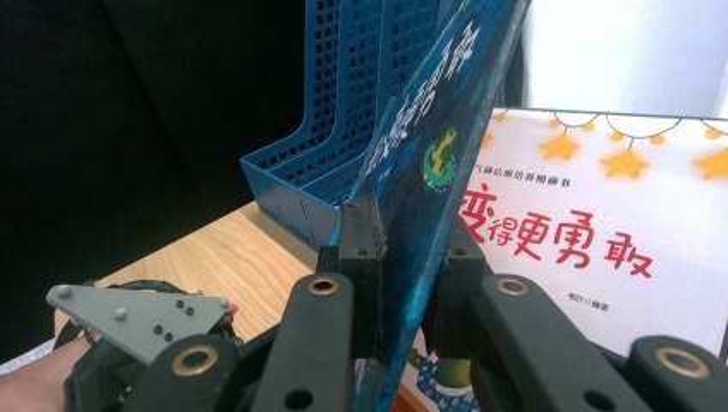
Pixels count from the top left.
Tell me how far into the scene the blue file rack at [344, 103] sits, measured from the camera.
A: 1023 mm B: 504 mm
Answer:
B: 504 mm
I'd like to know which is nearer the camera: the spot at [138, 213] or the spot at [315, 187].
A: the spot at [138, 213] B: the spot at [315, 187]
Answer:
B: the spot at [315, 187]
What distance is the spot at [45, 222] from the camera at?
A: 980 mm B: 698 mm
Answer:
A: 980 mm
